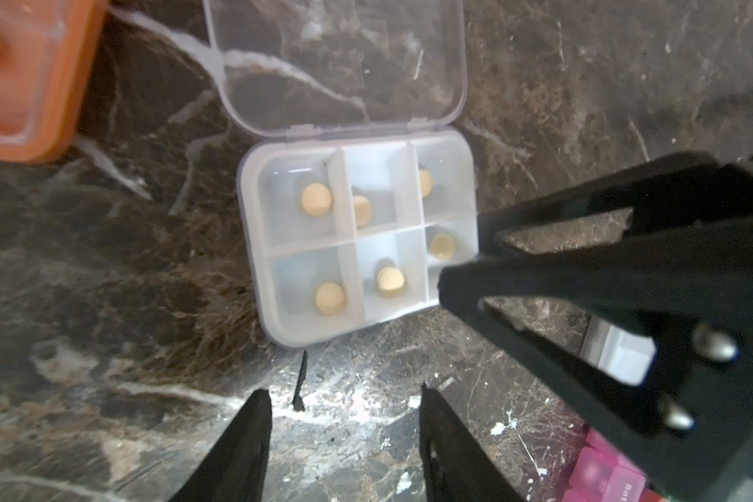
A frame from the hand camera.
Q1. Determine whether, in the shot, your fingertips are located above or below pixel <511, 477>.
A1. The fingertips appear above pixel <511, 477> in the shot.

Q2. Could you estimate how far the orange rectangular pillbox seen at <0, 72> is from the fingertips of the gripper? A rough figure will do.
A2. 13 cm, roughly.

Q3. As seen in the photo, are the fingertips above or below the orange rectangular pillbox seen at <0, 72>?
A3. In the photo, the fingertips are below the orange rectangular pillbox seen at <0, 72>.

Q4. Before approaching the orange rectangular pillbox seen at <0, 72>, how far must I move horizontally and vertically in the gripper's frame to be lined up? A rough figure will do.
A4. It's 9 cm to the left and 9 cm up.

